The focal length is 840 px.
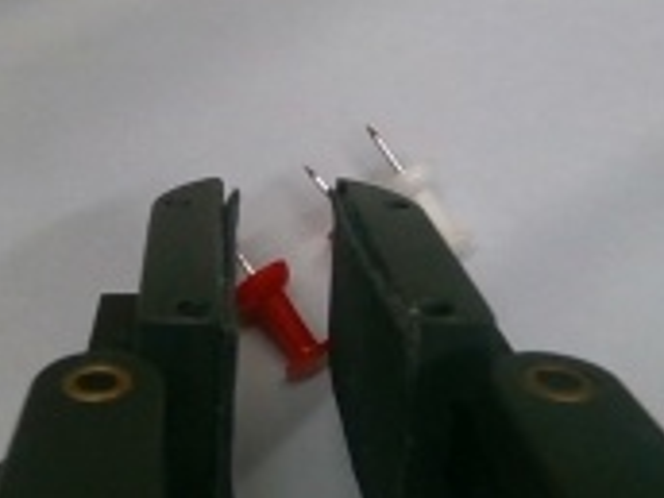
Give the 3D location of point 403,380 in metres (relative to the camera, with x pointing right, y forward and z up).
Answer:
(0.006, 0.075, -0.011)

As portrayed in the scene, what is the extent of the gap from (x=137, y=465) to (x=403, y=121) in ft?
0.282

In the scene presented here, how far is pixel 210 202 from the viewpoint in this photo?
0.302ft

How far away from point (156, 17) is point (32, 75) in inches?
0.91

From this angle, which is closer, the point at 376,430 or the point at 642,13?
the point at 376,430

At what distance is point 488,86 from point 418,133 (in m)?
0.017

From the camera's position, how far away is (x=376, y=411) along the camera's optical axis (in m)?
0.082

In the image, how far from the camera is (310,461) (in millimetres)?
106

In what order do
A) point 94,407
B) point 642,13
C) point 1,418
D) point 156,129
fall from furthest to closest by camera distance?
point 642,13, point 156,129, point 1,418, point 94,407

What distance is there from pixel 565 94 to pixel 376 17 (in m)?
0.033

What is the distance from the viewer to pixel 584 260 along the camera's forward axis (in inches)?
5.09

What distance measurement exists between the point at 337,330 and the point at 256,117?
45 millimetres

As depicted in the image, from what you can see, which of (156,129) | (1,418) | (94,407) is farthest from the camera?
(156,129)

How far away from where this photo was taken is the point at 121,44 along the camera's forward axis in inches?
5.10

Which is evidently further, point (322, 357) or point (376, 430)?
point (322, 357)

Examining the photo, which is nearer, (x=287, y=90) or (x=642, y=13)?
(x=287, y=90)

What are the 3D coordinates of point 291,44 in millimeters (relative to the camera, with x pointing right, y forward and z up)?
(-7, 137, 34)

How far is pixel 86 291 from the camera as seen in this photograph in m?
0.109

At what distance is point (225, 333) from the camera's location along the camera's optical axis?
7.4 centimetres

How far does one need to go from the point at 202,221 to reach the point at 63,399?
0.095ft

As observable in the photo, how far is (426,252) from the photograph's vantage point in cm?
8.5

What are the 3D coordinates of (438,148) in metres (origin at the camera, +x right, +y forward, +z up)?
(0.016, 0.133, 0.016)

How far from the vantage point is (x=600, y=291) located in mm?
127
